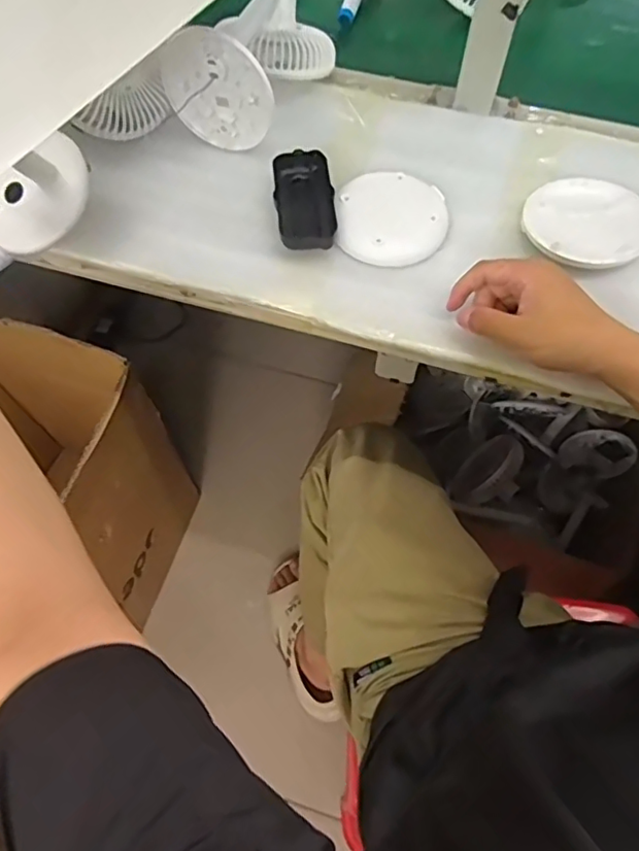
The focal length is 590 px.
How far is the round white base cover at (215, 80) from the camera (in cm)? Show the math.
Edge pixels: (174, 35), (260, 143)
Actual span ~ 12.9 cm
Span in the image = sqrt((260 - 174)**2 + (143 - 35)**2) = 138 px
Distance from the camera = focal length * actual span / span in the image = 590 * 12.9 / 138 = 55.2 cm
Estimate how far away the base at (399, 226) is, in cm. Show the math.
Edge pixels: (336, 219), (449, 219)
Actual span ~ 10.4 cm
Span in the image = 449 - 336 = 113 px
Distance from the camera = focal length * actual span / span in the image = 590 * 10.4 / 113 = 54.3 cm
